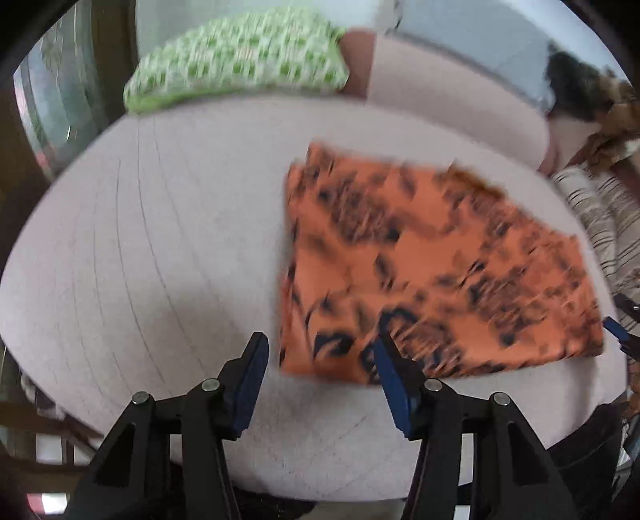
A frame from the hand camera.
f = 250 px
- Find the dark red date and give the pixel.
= Not in frame.
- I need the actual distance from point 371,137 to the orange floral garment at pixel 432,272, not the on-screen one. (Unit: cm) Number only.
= 28.0
